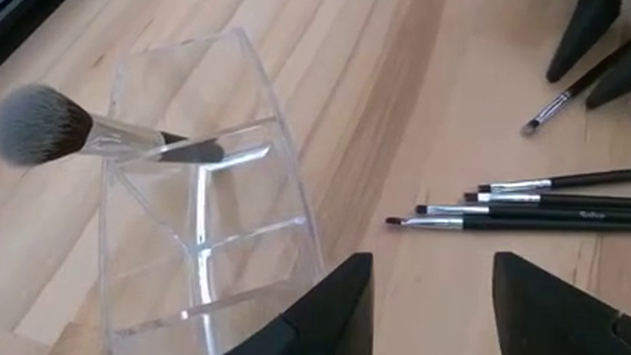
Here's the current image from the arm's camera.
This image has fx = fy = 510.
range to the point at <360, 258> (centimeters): 10.1
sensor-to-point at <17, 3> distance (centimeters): 37.7
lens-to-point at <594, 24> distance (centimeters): 27.8
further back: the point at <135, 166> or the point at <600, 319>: point at <135, 166>
